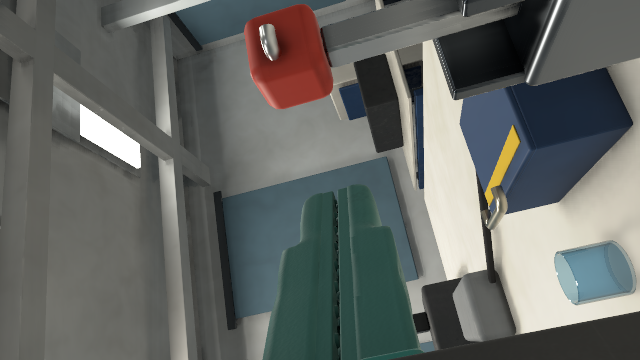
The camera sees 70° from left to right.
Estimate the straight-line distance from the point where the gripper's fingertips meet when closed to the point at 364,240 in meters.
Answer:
0.038

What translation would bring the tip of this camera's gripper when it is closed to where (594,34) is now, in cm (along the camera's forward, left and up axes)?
(12.5, -15.8, 10.0)

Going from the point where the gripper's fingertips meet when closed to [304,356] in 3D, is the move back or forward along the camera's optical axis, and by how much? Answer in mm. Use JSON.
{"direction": "back", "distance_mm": 67}

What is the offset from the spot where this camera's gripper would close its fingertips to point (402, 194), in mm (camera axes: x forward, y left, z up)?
(4905, -902, -148)

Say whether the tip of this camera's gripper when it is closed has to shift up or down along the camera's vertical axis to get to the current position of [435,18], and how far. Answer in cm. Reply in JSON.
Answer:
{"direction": "up", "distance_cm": 11.4}

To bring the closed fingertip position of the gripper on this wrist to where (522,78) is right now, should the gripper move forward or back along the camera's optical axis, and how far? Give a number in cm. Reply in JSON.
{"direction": "forward", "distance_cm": 17.4}

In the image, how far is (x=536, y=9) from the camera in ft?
0.903

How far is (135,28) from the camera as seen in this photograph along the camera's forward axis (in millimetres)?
5359

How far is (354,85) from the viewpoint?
435.9 cm

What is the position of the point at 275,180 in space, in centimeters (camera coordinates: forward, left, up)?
(544.3, 52.8, -0.6)

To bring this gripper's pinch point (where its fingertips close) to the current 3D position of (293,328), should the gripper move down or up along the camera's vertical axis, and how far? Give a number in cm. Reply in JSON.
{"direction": "down", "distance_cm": 1.8}

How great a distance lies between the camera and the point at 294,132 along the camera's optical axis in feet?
18.359

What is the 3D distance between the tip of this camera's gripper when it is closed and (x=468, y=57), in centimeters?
23.0

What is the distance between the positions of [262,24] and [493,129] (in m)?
0.341

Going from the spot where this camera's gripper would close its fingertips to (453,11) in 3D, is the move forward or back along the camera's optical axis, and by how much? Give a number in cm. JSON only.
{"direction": "forward", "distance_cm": 13.8}

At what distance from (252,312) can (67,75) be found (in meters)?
2.920

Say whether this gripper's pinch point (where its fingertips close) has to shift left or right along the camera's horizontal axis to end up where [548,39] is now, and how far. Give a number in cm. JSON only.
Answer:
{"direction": "right", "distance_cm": 13.0}

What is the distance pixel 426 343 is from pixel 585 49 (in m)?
4.571

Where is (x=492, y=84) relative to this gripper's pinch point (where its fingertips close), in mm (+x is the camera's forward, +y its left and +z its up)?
(174, -115, 79)

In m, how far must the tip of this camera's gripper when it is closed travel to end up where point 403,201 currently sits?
4.966
